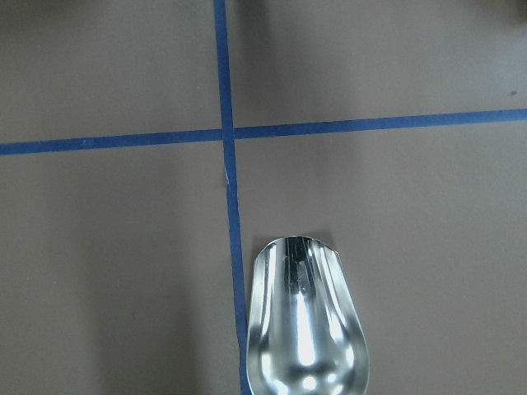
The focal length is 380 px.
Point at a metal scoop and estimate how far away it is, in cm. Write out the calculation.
Pixel: (306, 345)
Edge pixels: (249, 315), (356, 315)
Size in the image = 356 - 249 = 107 px
True size: about 9.2 cm
Distance from the camera = focal length * true size / size in the image = 380 * 9.2 / 107 = 32.7 cm
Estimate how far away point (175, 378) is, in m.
0.34
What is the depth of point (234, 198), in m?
0.34
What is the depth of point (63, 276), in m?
0.33
